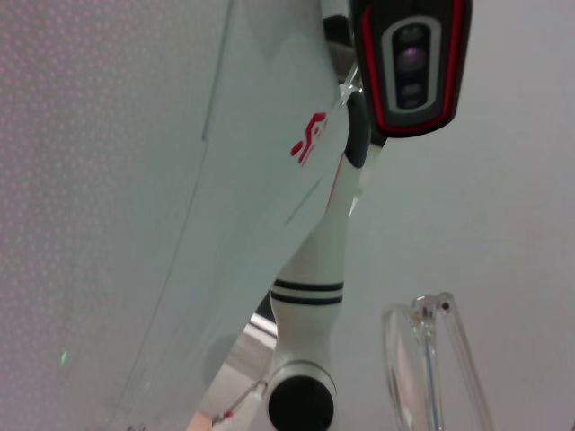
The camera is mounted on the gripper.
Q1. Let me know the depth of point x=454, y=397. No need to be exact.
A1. 0.76 m

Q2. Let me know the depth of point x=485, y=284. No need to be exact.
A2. 0.76 m

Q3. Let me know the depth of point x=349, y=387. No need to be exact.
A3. 0.78 m

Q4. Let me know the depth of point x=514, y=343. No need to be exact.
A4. 0.75 m

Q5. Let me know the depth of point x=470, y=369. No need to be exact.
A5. 0.75 m

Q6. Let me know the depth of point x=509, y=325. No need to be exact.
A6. 0.75 m

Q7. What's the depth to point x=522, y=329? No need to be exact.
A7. 0.75 m

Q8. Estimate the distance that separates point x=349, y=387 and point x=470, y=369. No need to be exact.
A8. 0.17 m

